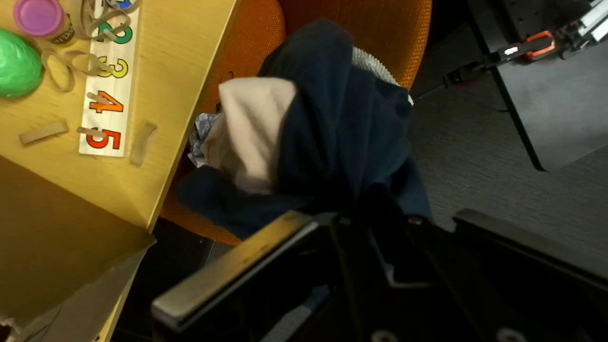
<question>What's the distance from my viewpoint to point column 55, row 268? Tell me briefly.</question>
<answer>From the lens, point column 55, row 268 is about 26.9 centimetres away.</answer>
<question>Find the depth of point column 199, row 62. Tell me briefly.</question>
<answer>Point column 199, row 62 has a depth from the camera of 46.4 centimetres.</answer>
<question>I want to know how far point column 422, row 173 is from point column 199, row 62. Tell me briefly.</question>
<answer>The straight-line distance between point column 422, row 173 and point column 199, row 62 is 105.1 centimetres.</answer>
